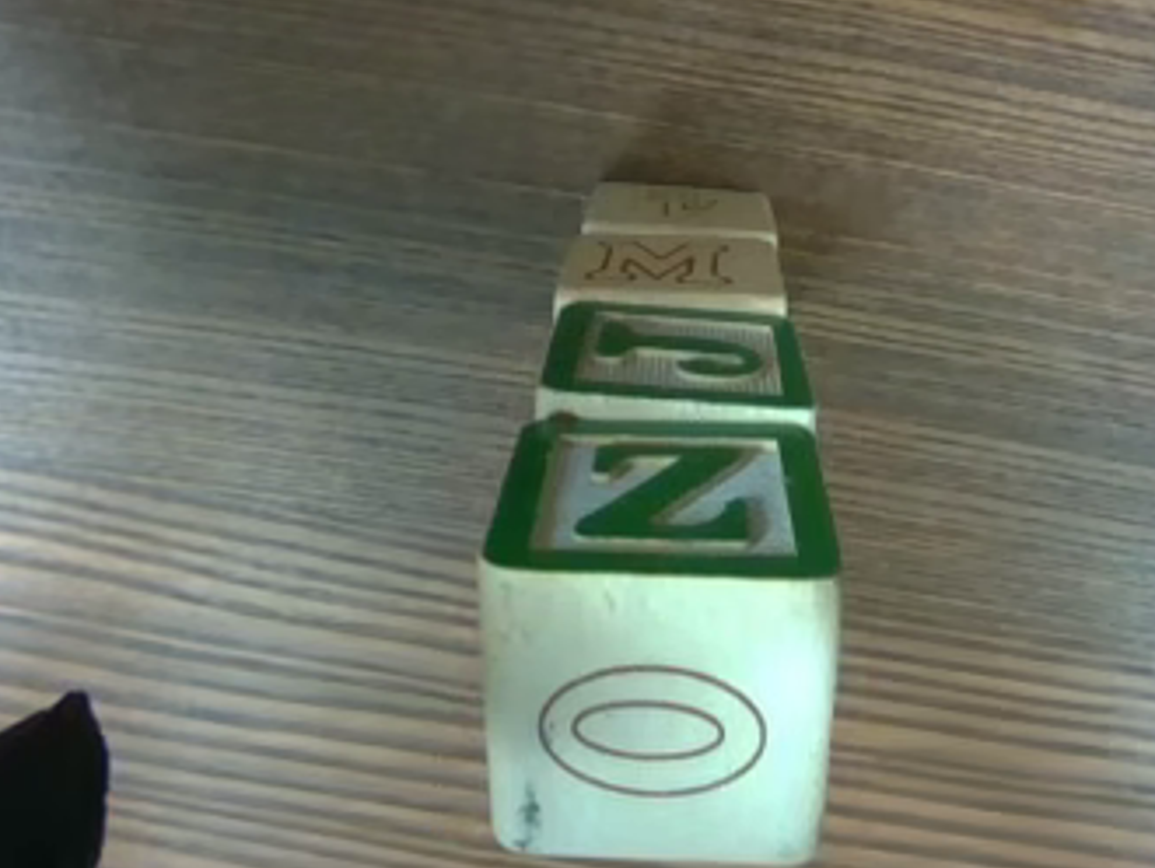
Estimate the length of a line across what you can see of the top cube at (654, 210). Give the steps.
True size ≈ 3.0 cm
Endpoints: (587, 207), (772, 217)
Size in the image = √((772 - 587)² + (217 - 207)²) = 185 px
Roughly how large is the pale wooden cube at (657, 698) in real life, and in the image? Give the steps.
True size ≈ 4.0 cm
Endpoints: (654, 858), (663, 424)
Size in the image = √((663 - 654)² + (858 - 424)²) = 434 px
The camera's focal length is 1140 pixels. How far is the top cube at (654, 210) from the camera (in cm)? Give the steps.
Depth = focal length × true size / size in the image = 1140 × 3.0 / 185 = 18.5 cm
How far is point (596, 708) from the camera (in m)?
0.10
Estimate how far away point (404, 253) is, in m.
0.21
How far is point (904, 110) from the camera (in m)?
0.20
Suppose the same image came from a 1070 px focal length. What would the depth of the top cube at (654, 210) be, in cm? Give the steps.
Depth = focal length × true size / size in the image = 1070 × 3.0 / 185 = 17.4 cm
